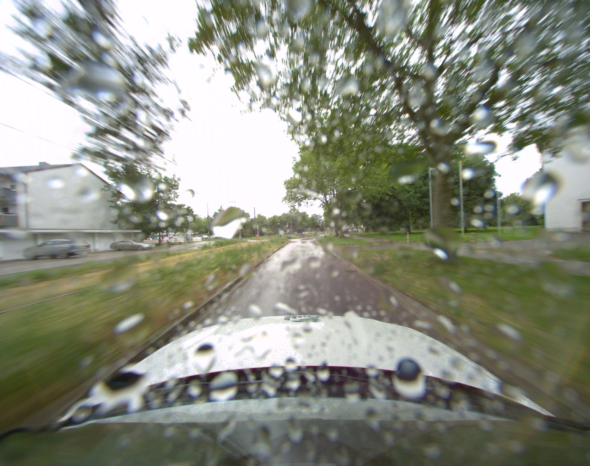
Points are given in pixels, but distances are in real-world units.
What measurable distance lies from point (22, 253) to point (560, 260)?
3535 cm

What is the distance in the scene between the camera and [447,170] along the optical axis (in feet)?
23.0

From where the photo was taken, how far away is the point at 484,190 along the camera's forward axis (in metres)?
26.1

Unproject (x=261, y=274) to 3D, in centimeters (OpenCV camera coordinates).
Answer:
(-139, 156, 827)

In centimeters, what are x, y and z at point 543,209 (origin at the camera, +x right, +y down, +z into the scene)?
(2538, -231, 2290)

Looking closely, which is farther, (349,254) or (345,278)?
(349,254)

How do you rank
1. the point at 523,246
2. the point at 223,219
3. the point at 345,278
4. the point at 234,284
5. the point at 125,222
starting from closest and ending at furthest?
the point at 234,284 < the point at 345,278 < the point at 523,246 < the point at 125,222 < the point at 223,219

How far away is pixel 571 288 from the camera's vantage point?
4.54 metres

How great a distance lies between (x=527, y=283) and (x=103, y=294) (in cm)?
928

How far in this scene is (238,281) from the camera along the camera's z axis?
273 inches

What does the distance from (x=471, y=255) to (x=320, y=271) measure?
6.75 metres

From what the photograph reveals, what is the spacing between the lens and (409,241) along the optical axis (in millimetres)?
20343

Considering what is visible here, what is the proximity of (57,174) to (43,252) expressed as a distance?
50.8ft

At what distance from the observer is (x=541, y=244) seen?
44.0ft

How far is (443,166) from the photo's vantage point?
7029mm

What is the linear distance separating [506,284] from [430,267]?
87.8 inches

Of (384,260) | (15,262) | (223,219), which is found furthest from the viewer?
(223,219)

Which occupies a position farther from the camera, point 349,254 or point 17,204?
point 17,204

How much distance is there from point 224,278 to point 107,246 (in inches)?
1184

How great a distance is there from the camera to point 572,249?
8441mm

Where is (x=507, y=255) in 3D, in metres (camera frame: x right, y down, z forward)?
(8.78, 0.98, 9.33)

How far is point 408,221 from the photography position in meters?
32.2

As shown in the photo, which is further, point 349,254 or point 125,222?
point 125,222
